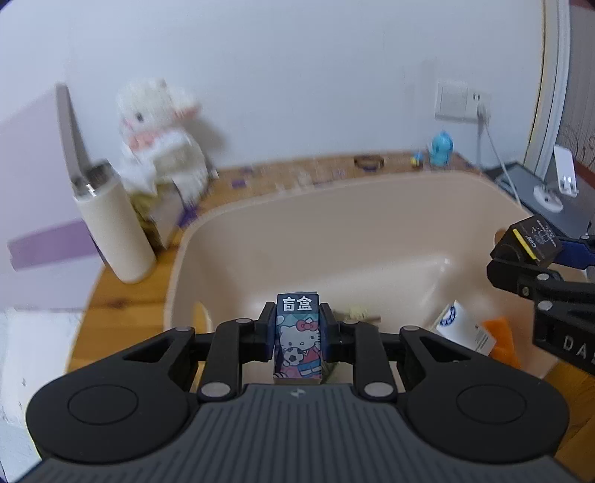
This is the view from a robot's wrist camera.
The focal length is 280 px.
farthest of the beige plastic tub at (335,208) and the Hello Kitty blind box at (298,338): the beige plastic tub
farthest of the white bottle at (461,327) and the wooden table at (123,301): the wooden table
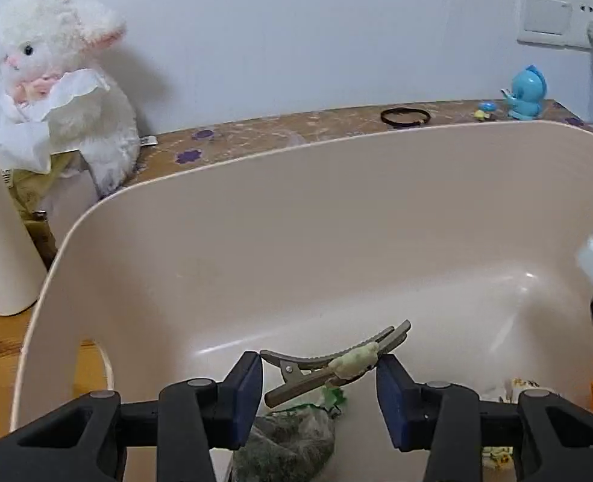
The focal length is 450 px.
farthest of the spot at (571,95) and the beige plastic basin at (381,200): the spot at (571,95)
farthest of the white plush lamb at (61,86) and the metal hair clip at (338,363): the white plush lamb
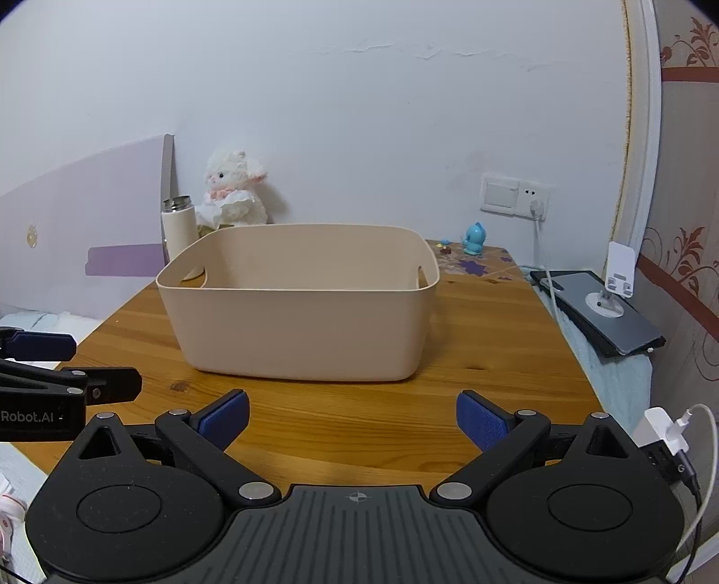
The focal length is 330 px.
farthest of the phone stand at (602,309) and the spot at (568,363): the phone stand at (602,309)
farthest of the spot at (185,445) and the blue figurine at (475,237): the blue figurine at (475,237)
